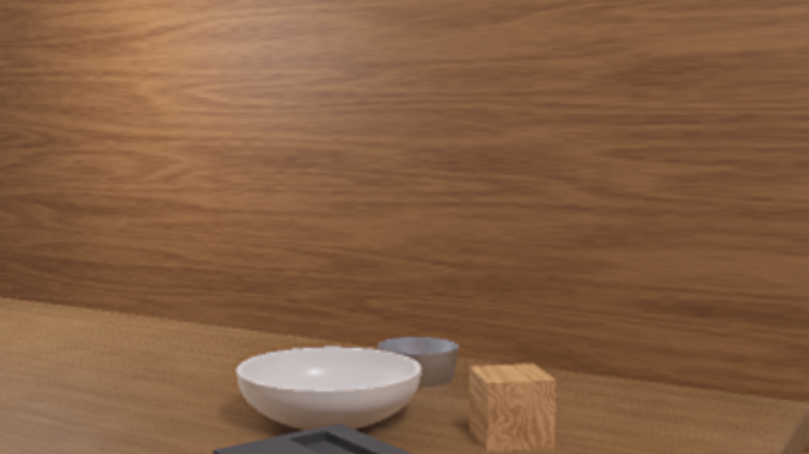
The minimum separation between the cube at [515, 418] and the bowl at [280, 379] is 4.1 cm.
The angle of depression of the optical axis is 6 degrees.
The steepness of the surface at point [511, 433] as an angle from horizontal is 90 degrees.
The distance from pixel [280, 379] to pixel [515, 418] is 21.8 cm.
